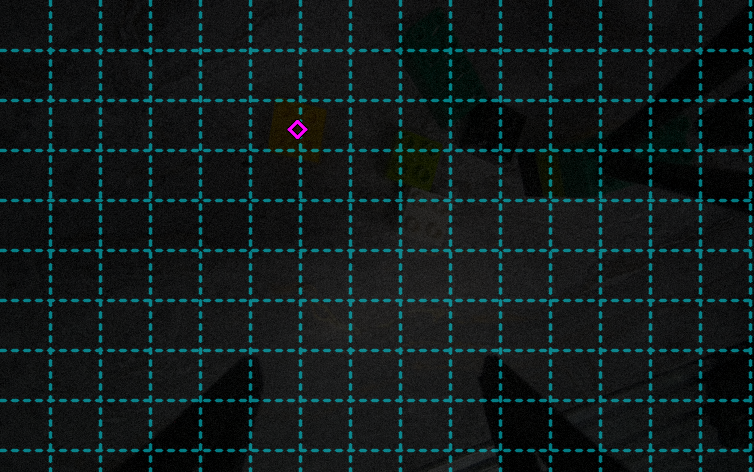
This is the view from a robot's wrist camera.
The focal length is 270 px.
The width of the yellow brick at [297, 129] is 0.032 m.
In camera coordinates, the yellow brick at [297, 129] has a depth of 0.166 m.
